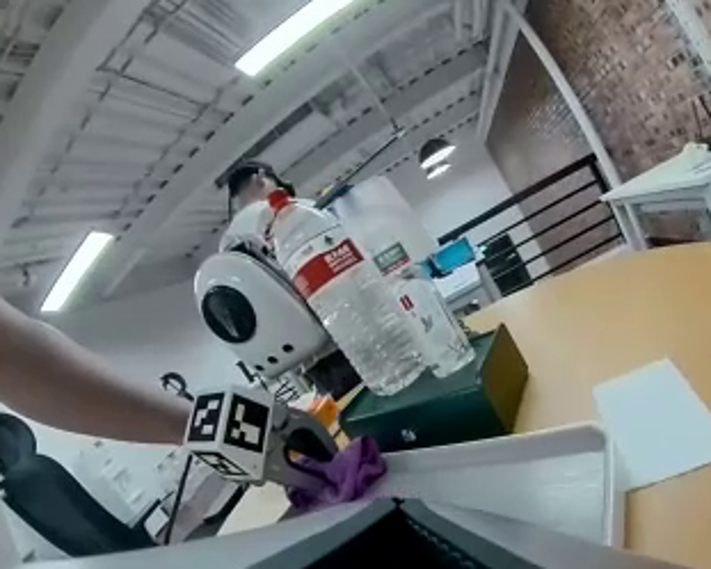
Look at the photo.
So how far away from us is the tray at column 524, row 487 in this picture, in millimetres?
226 mm
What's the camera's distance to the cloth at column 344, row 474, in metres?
0.36 m
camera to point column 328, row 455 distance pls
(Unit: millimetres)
406 mm
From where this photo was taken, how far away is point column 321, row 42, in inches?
107 in
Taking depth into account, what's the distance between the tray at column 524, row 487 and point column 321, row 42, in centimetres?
337 cm
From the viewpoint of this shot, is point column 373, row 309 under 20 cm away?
no
